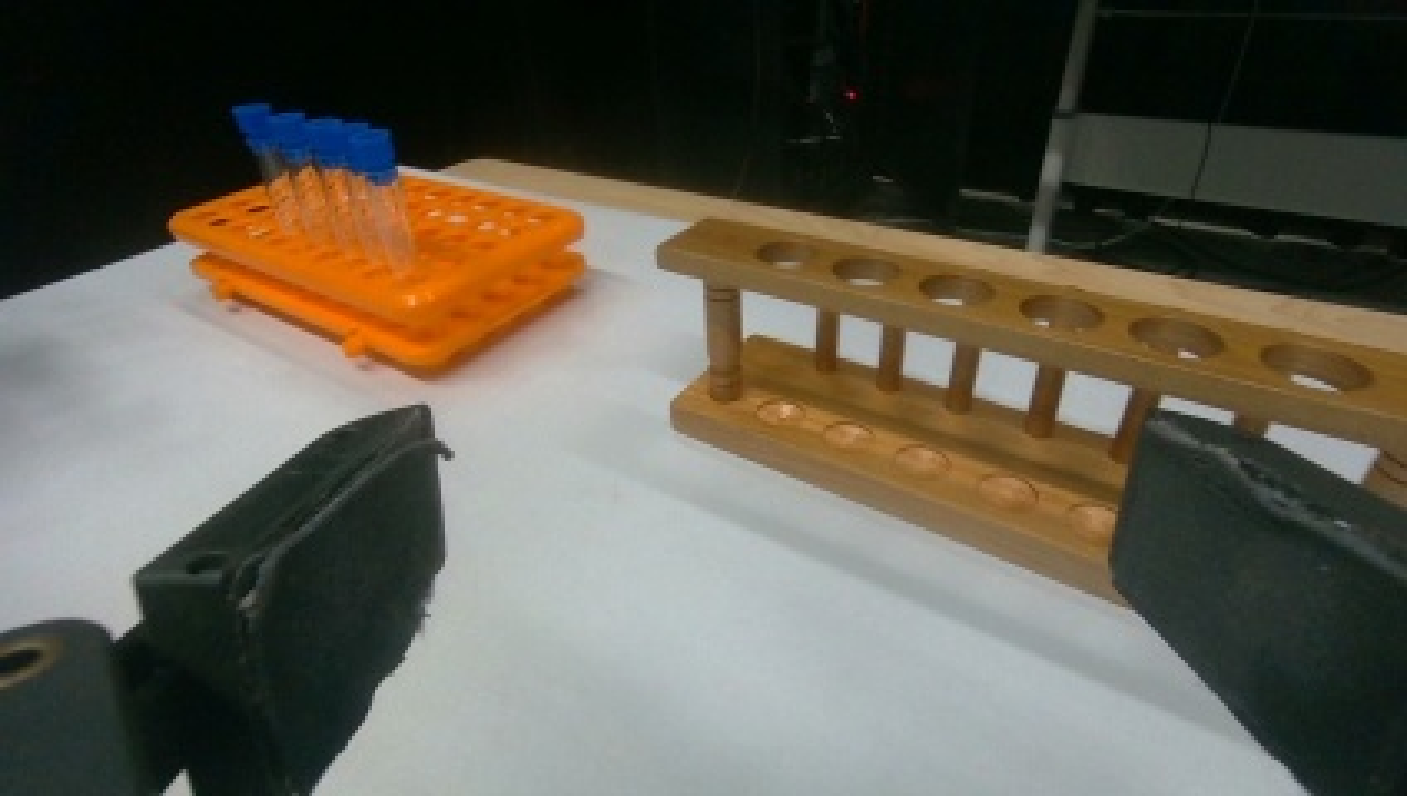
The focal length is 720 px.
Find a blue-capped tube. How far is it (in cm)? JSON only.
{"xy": [370, 147], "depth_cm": 29.8}
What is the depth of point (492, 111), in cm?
159.7
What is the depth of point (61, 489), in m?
0.304
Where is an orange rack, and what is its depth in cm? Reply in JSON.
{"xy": [496, 263], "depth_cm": 35.9}
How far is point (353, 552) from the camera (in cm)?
6.8
